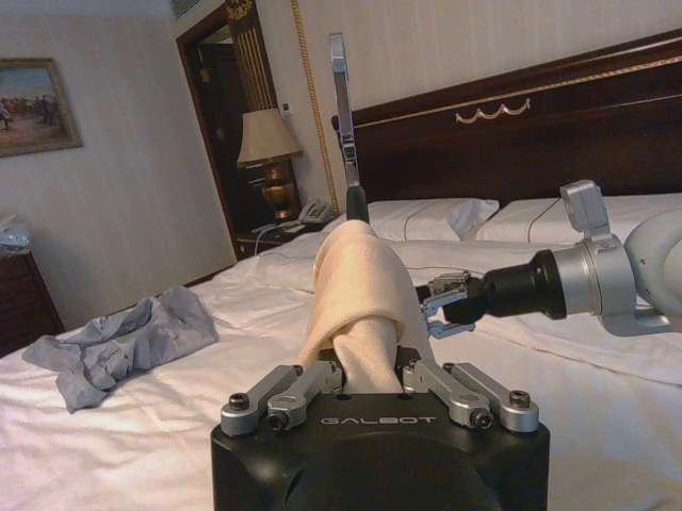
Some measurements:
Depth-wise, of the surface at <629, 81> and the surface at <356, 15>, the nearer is the surface at <629, 81>.
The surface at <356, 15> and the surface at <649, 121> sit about 4.9 ft from each other.
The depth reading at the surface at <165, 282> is 11.9 ft.
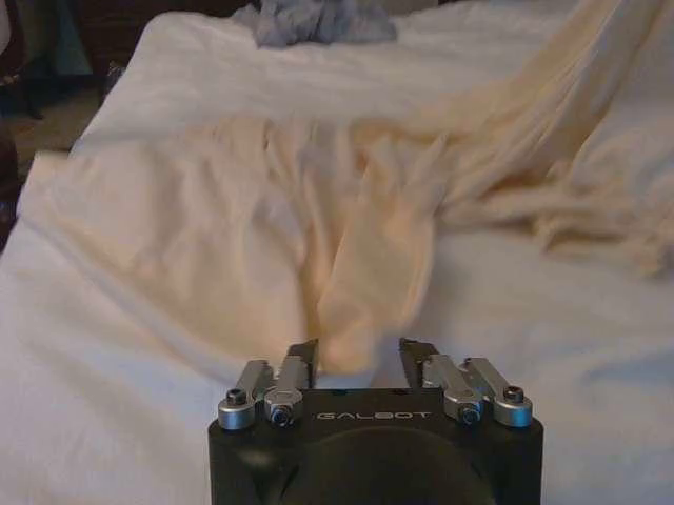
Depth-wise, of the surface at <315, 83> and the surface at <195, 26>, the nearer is the surface at <315, 83>.
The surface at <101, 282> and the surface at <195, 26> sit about 4.2 ft from each other.
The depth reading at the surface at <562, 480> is 0.7 ft.
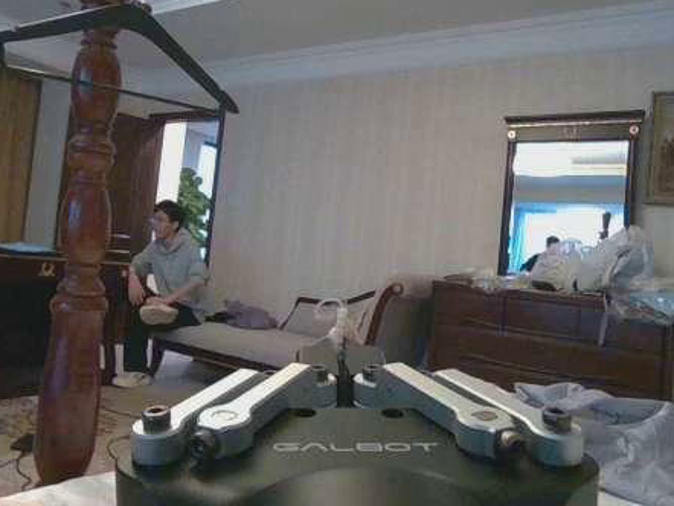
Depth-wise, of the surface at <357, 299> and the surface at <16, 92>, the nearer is the surface at <357, 299>.
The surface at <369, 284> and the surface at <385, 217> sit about 1.5 ft from each other.
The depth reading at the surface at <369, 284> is 13.5 ft.
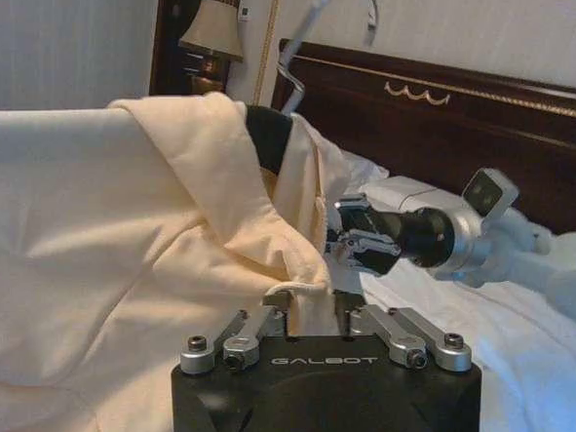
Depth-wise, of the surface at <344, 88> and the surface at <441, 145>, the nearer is the surface at <441, 145>.
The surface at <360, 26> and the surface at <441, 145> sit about 2.7 ft from each other.
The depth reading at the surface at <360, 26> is 6.7 ft.
